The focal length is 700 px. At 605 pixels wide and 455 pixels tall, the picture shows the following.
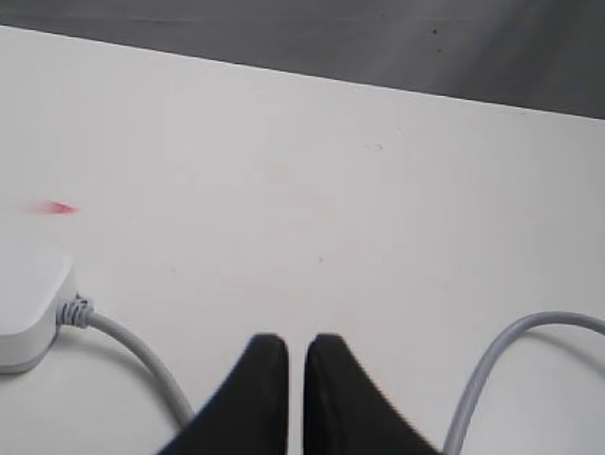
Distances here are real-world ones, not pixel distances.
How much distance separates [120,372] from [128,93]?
1.098 ft

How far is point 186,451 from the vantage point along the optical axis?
78mm

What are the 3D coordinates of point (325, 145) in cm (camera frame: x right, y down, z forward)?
(1.9, -6.8, 58.3)

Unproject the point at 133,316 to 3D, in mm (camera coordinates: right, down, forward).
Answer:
(-93, 49, 388)

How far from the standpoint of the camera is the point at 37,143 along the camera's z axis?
53.0cm

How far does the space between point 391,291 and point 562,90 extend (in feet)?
3.11

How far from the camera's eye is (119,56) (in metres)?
0.69

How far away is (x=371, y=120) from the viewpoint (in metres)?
0.63

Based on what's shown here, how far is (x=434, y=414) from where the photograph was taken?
1.167 ft

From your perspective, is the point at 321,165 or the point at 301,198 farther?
the point at 321,165

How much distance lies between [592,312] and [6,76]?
0.51m

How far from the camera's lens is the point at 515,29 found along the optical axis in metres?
1.20

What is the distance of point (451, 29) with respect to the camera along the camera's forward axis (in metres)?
1.20

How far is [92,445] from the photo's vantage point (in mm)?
316

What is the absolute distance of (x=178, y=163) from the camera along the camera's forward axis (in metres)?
0.53

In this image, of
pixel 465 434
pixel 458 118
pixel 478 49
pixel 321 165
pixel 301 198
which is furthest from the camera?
pixel 478 49

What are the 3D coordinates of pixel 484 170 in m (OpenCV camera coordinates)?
(0.147, -0.046, 0.575)

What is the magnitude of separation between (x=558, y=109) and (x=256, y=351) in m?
1.26

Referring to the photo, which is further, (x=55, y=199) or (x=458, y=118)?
(x=458, y=118)

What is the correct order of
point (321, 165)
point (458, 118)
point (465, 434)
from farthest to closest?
point (458, 118), point (321, 165), point (465, 434)

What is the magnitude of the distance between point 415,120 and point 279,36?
2.140 ft

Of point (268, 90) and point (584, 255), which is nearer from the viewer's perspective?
point (584, 255)

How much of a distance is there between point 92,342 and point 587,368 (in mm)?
270
